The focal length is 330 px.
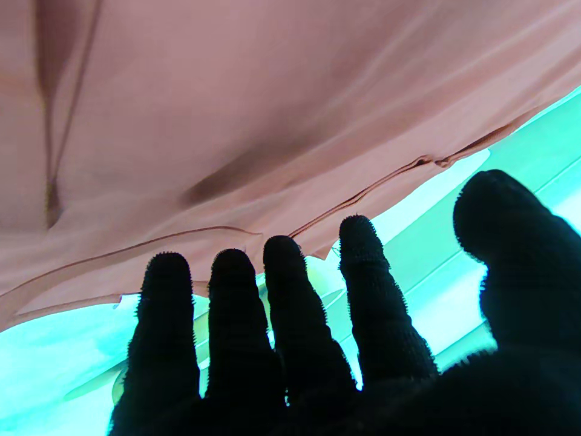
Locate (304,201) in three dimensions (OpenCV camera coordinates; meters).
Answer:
(0.012, -0.013, 0.260)

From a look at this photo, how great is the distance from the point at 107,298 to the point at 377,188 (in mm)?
249

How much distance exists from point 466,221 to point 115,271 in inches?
8.01

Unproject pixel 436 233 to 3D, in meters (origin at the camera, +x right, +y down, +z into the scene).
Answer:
(0.179, 0.019, 0.396)

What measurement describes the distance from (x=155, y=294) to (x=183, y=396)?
0.110 ft

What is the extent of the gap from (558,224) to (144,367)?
0.103 metres

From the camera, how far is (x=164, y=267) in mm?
114

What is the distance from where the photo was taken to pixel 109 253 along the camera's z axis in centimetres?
18.6

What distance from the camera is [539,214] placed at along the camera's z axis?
65 millimetres

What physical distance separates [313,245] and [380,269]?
0.284 m

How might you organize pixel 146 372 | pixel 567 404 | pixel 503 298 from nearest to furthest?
pixel 567 404, pixel 503 298, pixel 146 372

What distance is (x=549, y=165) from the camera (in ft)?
1.239

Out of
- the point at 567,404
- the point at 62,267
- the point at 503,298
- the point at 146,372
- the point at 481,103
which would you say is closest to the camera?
the point at 567,404

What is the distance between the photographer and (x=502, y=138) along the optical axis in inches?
15.83

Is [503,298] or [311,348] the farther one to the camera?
[311,348]

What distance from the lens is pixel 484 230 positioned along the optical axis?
70mm

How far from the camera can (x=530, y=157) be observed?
0.387 metres

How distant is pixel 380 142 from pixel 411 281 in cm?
22.2

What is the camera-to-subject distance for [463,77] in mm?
200

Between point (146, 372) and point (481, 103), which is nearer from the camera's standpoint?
point (146, 372)

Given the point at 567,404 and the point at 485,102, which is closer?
the point at 567,404

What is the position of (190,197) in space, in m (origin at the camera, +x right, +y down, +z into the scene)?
(-0.051, -0.011, 0.173)

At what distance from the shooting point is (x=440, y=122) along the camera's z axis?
0.250 meters
